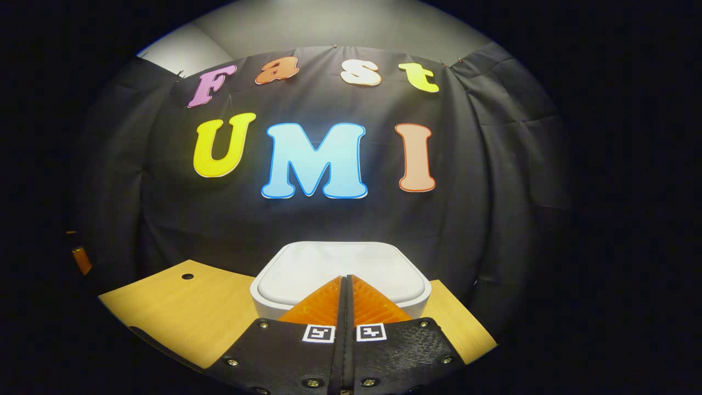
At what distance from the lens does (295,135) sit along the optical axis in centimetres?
56.3

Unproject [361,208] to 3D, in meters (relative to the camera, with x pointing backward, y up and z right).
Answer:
(-0.596, -0.025, 0.048)

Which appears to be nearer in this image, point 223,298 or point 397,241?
point 223,298

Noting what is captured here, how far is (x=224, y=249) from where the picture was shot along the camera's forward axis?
533 millimetres

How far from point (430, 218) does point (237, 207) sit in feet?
2.379

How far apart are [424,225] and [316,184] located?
0.436 metres

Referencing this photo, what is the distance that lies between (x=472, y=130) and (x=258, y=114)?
0.954m

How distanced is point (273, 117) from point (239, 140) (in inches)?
6.56

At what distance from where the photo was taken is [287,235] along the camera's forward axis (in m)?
0.572

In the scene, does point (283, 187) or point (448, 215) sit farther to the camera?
point (448, 215)

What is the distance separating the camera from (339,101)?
22.95 inches

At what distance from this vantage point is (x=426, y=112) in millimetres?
618

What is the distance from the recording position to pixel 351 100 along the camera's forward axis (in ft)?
1.928

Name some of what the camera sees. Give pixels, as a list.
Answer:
- bin lid [340, 270]

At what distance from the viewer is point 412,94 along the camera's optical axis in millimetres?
611

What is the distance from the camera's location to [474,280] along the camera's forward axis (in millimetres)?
614

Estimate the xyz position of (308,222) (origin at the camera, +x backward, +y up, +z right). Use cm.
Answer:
(-57.8, -7.9, -12.9)
